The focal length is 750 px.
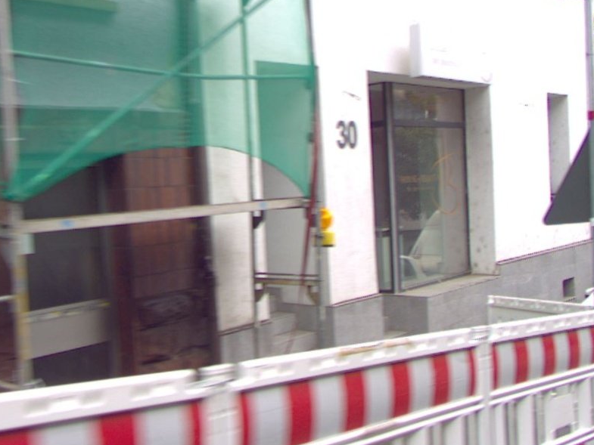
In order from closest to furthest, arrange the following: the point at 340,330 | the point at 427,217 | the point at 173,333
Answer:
the point at 173,333
the point at 340,330
the point at 427,217

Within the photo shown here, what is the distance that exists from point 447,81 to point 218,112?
533cm

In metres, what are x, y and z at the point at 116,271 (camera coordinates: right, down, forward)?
(-1.56, 0.41, 6.42)

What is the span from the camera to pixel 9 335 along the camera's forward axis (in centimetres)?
523

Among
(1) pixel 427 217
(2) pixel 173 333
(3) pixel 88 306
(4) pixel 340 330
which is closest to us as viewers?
(3) pixel 88 306

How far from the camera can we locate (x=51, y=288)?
24.5 feet

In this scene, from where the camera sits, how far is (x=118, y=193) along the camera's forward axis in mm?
6368

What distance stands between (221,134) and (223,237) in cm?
93

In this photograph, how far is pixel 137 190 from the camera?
6324 mm

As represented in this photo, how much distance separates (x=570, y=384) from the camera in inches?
381

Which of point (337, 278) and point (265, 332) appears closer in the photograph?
point (265, 332)

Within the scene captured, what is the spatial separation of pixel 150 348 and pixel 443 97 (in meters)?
6.71

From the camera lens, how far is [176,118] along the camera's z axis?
17.9 ft

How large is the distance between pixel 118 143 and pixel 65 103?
0.51 meters

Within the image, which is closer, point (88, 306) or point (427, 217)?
point (88, 306)

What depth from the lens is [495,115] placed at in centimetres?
1195

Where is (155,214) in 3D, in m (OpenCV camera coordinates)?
(-1.02, -0.06, 5.40)

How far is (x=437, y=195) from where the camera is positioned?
1257cm

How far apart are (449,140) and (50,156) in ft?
28.6

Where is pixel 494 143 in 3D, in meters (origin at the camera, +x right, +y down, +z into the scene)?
(2.78, -1.09, 12.00)

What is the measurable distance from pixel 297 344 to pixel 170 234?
2.37m

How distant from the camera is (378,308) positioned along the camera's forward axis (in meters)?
9.24

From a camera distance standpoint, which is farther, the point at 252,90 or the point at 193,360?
the point at 252,90
